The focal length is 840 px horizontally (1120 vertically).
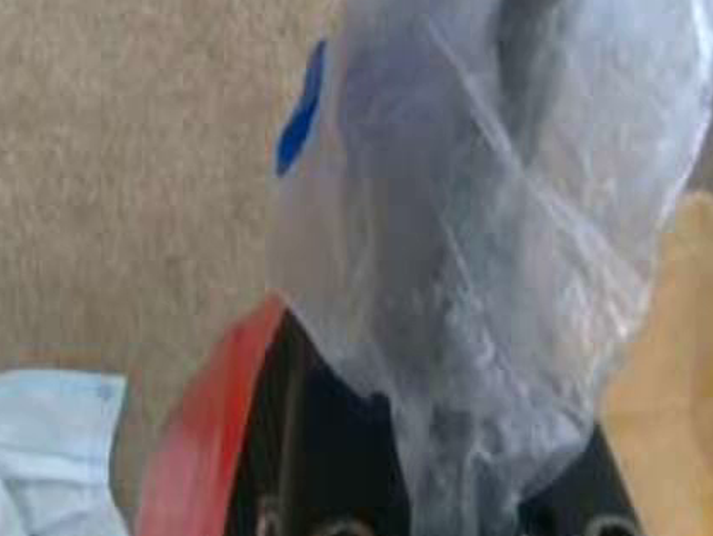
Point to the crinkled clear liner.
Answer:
(554,83)

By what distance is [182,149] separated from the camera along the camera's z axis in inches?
18.25

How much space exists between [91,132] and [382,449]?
38.0 centimetres

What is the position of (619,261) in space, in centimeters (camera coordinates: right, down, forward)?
(3.0, 0.0, 9.8)

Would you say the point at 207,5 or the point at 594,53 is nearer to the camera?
the point at 594,53

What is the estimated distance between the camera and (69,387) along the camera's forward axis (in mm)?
393

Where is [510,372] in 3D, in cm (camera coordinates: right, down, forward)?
(1.8, 0.9, 9.6)

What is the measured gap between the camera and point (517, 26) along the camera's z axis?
0.316 feet

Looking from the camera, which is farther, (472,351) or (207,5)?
(207,5)

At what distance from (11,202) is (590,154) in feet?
1.279

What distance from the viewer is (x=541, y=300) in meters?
0.095

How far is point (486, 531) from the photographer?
0.096 metres

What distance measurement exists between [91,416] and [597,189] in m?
0.350

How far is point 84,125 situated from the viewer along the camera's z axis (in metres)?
0.449

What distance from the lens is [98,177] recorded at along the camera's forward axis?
1.462ft

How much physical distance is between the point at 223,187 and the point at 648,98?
0.383m

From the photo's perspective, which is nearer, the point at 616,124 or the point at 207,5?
the point at 616,124

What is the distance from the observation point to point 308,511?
0.100m
